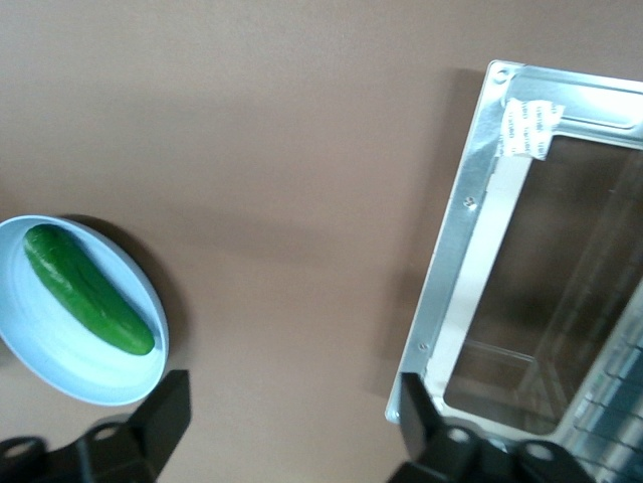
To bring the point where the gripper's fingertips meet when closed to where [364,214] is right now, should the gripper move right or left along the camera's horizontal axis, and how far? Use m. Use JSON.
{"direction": "right", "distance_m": 0.041}

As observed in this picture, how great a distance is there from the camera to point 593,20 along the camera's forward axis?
0.236 metres

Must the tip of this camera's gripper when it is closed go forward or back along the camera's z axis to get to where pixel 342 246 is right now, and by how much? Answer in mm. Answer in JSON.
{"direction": "forward", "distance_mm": 173}

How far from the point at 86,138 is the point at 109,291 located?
14.7 centimetres

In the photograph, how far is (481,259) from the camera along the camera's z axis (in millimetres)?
271

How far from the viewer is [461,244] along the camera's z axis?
269mm

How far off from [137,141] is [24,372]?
0.383m

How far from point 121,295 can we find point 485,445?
1.281 ft

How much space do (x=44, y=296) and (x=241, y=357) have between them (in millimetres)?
239

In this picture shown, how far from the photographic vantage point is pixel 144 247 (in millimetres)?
377

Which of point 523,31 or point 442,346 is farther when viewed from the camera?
point 442,346

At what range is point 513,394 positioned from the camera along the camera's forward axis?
1.122 ft

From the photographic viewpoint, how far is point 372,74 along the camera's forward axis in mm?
274

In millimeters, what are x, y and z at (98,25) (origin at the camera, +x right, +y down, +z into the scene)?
(-182, -173, 307)

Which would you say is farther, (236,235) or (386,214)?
(236,235)

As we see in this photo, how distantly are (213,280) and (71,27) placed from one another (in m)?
0.241

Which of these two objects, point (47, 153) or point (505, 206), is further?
point (47, 153)

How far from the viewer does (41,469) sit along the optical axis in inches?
3.61

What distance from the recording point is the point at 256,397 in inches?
16.40

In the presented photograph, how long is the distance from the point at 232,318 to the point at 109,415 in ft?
0.851

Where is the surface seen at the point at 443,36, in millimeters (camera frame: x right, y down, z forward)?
(78, -137, 256)

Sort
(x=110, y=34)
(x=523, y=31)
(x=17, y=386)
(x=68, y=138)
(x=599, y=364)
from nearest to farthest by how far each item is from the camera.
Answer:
(x=523, y=31) < (x=599, y=364) < (x=110, y=34) < (x=68, y=138) < (x=17, y=386)

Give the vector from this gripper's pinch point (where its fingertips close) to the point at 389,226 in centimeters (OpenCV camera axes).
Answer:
(6.1, -6.5, 15.8)

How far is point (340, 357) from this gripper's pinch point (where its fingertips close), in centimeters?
22.5

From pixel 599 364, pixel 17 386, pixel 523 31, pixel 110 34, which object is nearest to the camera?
pixel 523 31

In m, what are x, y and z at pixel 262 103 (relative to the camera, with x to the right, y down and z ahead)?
(-0.049, -0.107, 0.299)

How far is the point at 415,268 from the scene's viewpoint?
1.053 ft
